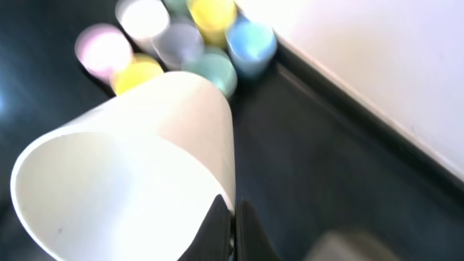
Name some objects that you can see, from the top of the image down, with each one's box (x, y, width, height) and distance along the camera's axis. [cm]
1. blue cup: [226, 20, 51, 59], 41.7 cm
2. gray cup: [153, 22, 51, 48], 41.8 cm
3. pink cup: [75, 23, 58, 61], 41.6 cm
4. blue cup: [182, 48, 56, 50], 40.6 cm
5. yellow cup: [111, 54, 52, 41], 40.0 cm

